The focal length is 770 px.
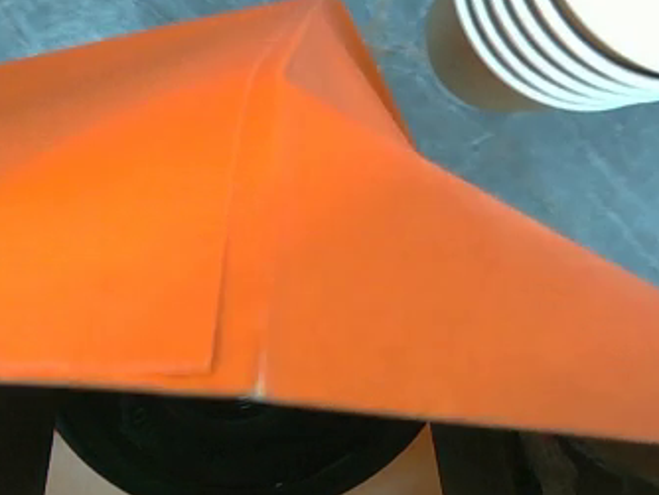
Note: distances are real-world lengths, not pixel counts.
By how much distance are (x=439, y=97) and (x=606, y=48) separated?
0.493 ft

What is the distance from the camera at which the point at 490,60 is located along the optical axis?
25.6cm

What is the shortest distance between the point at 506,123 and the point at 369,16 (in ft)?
0.252

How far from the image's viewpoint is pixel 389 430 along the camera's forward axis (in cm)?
15.8

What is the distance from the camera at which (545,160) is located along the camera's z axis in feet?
1.162

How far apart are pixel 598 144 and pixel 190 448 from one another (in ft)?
0.883

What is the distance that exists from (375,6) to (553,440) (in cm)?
28.2

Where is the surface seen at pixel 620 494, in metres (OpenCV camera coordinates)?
(0.026, 0.023, 0.074)

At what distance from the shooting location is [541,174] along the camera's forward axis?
1.161 ft

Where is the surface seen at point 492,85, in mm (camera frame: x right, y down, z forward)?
(57, -58, 279)

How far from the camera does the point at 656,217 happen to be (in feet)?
1.189

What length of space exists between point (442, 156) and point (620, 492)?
28.1cm

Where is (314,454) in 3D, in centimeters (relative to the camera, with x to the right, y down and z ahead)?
(-0.3, 4.1, 15.4)

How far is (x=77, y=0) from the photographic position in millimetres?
321

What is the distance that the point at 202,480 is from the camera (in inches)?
5.94

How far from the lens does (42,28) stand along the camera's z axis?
319 millimetres

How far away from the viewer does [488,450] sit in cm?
11.1
